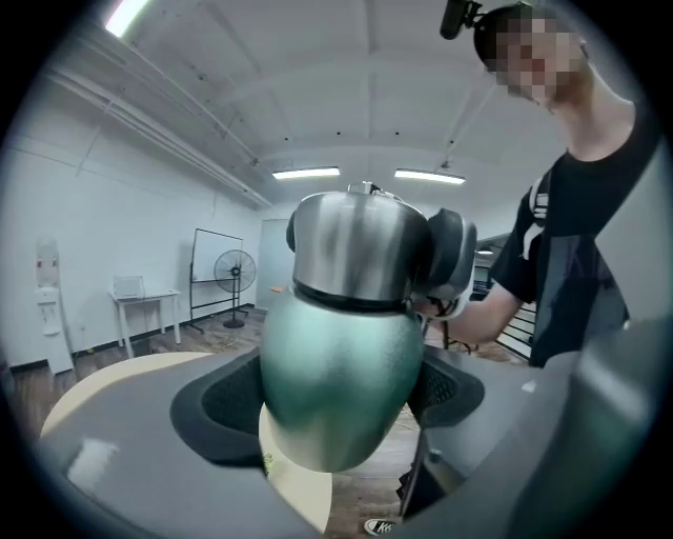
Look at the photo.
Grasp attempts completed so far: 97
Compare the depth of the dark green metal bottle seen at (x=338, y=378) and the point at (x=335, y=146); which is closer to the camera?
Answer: the dark green metal bottle seen at (x=338, y=378)
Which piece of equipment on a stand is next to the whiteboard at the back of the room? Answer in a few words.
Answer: A black fan
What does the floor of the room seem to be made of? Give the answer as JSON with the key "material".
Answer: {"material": "wood"}
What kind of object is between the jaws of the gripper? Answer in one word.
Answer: Bottle
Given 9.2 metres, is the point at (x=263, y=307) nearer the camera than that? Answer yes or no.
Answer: yes
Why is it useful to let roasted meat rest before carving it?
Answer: Resting lets the juices settle back through the meat, so less is lost when it is cut.
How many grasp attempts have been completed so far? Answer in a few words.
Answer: 97 grasp attempts
